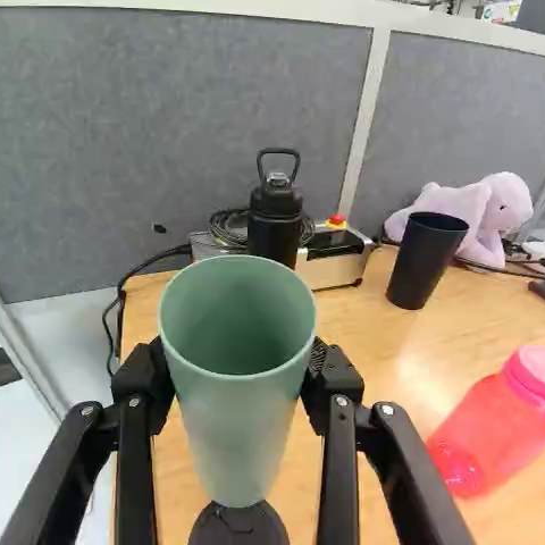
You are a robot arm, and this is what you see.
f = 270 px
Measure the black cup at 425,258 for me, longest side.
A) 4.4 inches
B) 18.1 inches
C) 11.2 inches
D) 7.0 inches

D

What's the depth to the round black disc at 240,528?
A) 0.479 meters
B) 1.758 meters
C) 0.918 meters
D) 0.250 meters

D

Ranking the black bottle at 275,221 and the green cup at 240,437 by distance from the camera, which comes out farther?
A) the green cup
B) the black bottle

B

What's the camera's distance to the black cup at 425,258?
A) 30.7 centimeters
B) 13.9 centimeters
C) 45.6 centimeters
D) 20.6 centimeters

C

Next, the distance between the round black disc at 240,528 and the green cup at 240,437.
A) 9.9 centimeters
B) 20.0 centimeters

B

